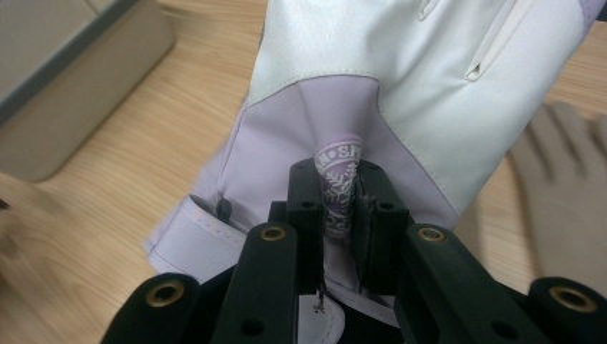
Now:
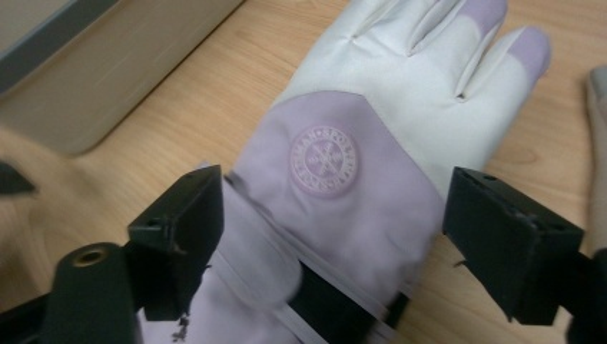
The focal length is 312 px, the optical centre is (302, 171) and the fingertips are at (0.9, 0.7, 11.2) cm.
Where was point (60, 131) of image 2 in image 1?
[26, 163]
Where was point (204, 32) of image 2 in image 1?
[136, 79]
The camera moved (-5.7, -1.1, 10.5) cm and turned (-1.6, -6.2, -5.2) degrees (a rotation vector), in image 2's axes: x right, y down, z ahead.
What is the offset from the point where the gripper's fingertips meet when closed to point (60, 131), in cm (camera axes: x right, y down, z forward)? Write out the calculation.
Match in image 1: (26, 163)
Lens distortion: small
Without the rotation = (26, 163) rotated by (1.6, 6.2, 5.2) degrees = (83, 134)
Shift in x = 83 - 60 = 23 px
Pixels from centre = 83 - 302 = -219 px
Depth = (focal length * move right - pixels from centre * move ahead) / shift = (312 * (-5.7) - (-219) * 10.5) / 23 = (-1778.4 - (-2299.5)) / 23 = 521.1 / 23 = 22.7 cm
Right of the camera ≈ -17.8 cm
Down from the camera ≈ -3.0 cm
Offset = (right, down, depth) - fingertips = (-17.8, -3.0, 22.7) - (0.9, 0.7, 11.2) = (-18.7, -3.7, 11.5) cm
Between the fingers? no
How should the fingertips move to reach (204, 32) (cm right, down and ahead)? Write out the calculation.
Match in image 1: (136, 79)
Lens distortion: small
Without the rotation = (136, 79) rotated by (1.6, 6.2, 5.2) degrees = (185, 61)
Shift in y = 61 - 32 = 29 px
Pixels from centre = 61 - 171 = -110 px
Depth = (focal length * move down - pixels from centre * move ahead) / shift = (312 * (-1.1) - (-110) * 10.5) / 29 = (-343.2 - (-1155)) / 29 = 811.8 / 29 = 28.0 cm
Right of the camera ≈ -8.9 cm
Down from the camera ≈ -12.6 cm
Offset = (right, down, depth) - fingertips = (-8.9, -12.6, 28.0) - (0.9, 0.7, 11.2) = (-9.8, -13.3, 16.8) cm
Between the fingers? no
